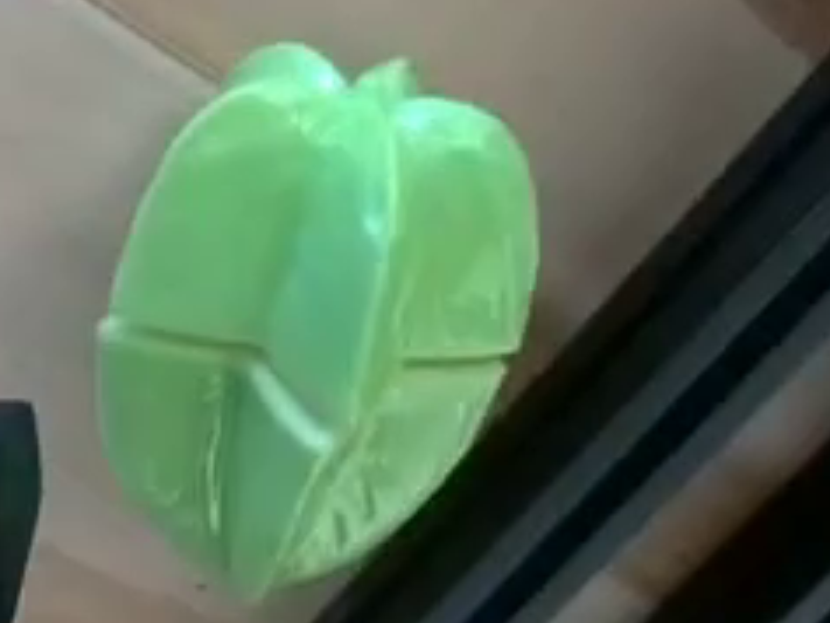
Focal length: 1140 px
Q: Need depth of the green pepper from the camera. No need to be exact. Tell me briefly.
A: Approximately 127mm.
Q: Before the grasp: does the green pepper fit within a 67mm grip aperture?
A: yes
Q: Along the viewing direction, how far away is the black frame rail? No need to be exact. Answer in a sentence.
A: It's roughly 163mm from the lens.
